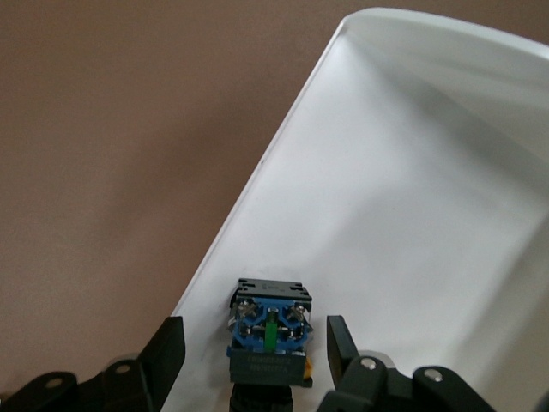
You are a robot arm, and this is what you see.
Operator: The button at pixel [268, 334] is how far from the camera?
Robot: approximately 0.140 m
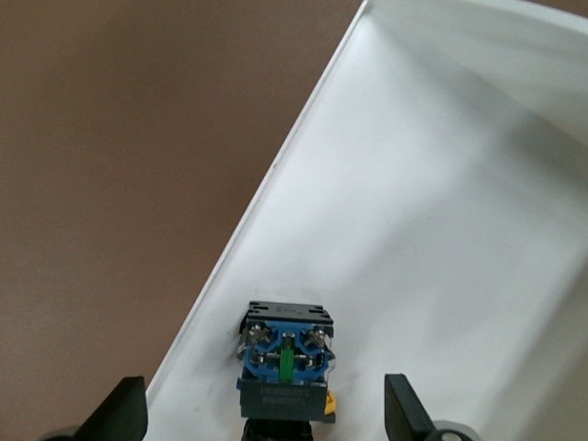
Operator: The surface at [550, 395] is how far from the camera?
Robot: approximately 0.183 m
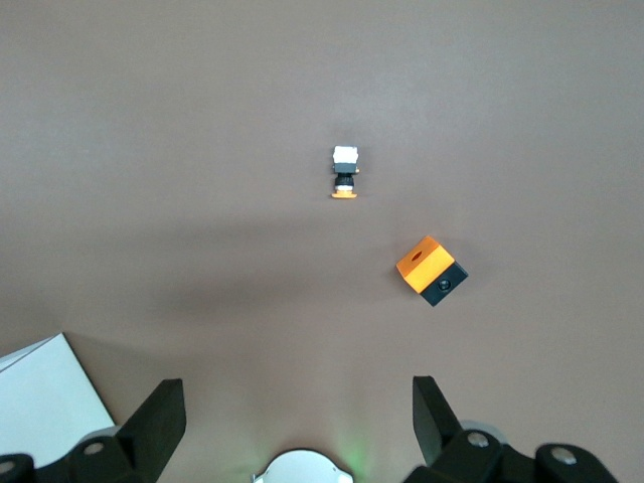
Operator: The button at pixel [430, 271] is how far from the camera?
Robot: approximately 0.559 m
